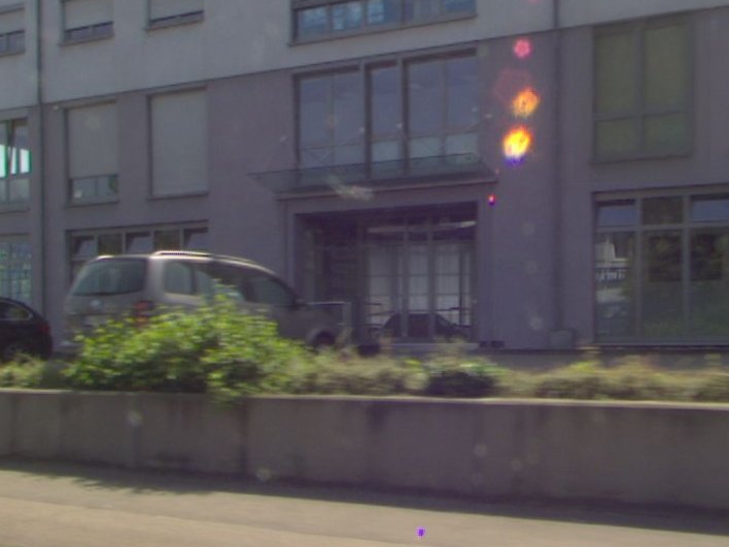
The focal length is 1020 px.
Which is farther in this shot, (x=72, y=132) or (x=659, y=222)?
(x=72, y=132)

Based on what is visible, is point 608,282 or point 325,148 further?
point 325,148

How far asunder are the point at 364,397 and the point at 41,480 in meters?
3.74

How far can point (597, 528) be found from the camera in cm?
740

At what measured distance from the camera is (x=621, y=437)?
7902 mm

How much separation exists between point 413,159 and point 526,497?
52.5 feet

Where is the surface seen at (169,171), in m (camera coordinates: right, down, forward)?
(-5.04, -2.53, 27.29)

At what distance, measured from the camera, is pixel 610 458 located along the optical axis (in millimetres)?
7949

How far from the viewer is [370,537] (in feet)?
24.6

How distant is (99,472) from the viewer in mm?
11203

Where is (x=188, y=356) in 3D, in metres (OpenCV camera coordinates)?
(-1.89, 0.88, 11.18)

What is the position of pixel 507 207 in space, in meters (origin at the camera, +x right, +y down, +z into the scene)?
(3.13, -1.38, 22.21)

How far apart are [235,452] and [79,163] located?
66.4 feet

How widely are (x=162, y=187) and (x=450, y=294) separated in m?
12.9

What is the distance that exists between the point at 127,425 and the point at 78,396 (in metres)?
0.86

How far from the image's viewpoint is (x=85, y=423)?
11.6 meters

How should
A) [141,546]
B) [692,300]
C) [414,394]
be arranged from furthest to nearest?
[692,300]
[414,394]
[141,546]

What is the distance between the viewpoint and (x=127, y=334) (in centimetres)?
1214

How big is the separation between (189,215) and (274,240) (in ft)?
8.96

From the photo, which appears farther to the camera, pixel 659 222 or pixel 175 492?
pixel 659 222

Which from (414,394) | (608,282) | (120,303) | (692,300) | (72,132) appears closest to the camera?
(414,394)

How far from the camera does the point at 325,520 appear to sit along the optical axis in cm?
811

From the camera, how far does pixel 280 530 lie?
7853mm
